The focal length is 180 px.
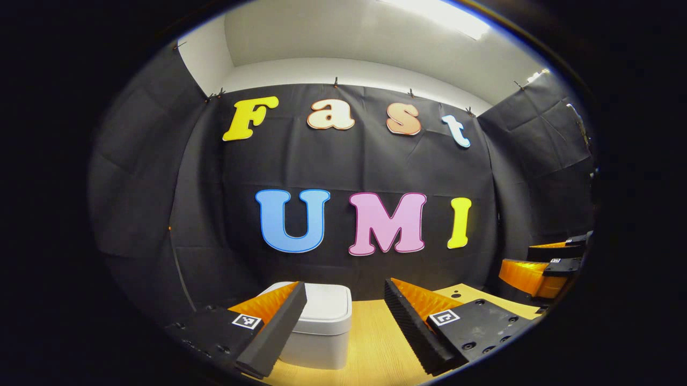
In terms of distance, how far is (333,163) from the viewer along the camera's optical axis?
754 mm

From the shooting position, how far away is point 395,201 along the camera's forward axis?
74.9cm

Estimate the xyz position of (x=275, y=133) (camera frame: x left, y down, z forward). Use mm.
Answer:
(342, -365, 749)

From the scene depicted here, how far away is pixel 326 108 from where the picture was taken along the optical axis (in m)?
0.79

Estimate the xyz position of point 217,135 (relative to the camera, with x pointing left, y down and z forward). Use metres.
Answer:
(0.743, -0.418, 0.744)

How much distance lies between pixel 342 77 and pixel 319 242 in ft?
4.02

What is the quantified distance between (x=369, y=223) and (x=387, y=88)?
1.05 meters

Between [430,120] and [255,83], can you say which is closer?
[430,120]

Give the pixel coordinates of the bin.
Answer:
(322, 321)

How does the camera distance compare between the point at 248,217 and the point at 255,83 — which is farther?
the point at 255,83

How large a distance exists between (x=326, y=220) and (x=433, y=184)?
549 millimetres

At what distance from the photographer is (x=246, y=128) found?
0.75 meters

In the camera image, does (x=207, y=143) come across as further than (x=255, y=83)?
No

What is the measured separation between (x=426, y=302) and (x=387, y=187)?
701 mm

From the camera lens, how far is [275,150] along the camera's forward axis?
0.74 meters

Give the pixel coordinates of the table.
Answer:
(370, 343)

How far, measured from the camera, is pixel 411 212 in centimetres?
73.6

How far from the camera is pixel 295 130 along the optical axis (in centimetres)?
75.4

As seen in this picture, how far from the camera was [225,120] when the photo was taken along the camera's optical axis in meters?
0.76
